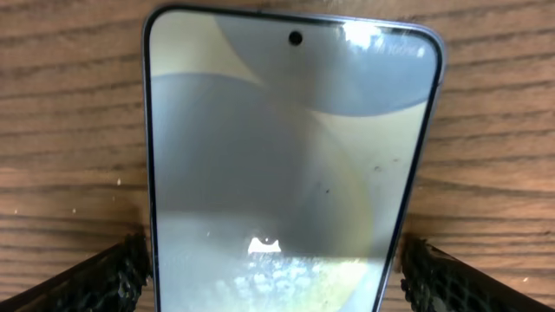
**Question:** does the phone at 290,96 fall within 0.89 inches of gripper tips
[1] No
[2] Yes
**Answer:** 1

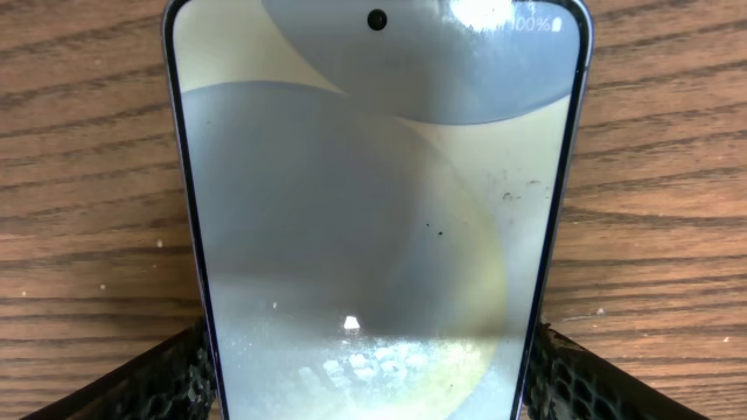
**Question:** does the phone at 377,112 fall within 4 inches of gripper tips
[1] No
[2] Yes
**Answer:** 2

